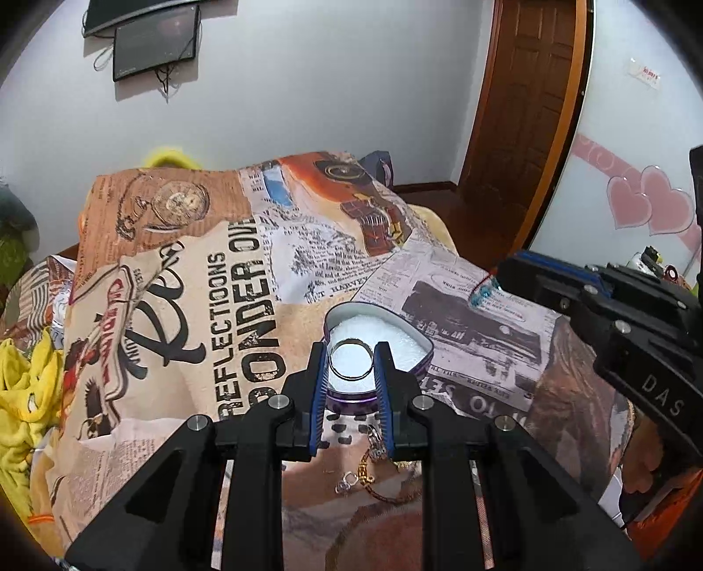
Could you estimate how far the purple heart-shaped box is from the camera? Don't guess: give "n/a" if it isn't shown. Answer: 8.8 inches
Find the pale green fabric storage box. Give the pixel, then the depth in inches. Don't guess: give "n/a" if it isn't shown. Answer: n/a
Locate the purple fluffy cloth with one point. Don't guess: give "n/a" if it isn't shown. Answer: n/a
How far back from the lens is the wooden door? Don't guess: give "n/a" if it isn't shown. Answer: 48.7 inches
